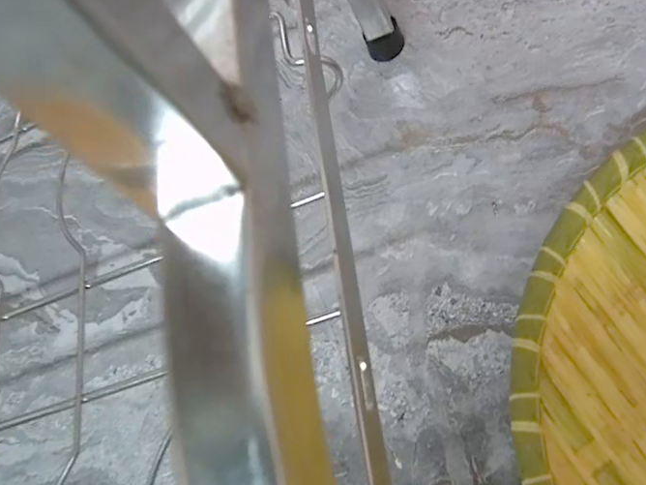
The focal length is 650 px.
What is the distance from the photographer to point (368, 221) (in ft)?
0.82

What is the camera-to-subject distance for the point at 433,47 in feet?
0.89

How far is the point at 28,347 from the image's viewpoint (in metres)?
0.30

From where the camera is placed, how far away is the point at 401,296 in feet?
0.76

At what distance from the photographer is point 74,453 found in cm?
25.9

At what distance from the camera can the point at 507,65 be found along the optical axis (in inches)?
9.93

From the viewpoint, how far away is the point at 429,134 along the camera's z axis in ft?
0.83

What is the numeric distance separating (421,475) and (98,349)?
0.15 m

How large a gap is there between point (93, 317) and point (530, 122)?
194 mm

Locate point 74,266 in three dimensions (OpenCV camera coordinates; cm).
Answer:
(-10.7, 1.1, 30.6)

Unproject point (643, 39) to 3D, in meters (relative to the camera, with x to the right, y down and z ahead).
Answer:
(0.120, -0.071, 0.231)

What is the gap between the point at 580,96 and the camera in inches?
9.17

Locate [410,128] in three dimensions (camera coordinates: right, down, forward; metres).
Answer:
(0.036, -0.042, 0.260)

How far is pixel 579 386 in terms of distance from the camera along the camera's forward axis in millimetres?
176
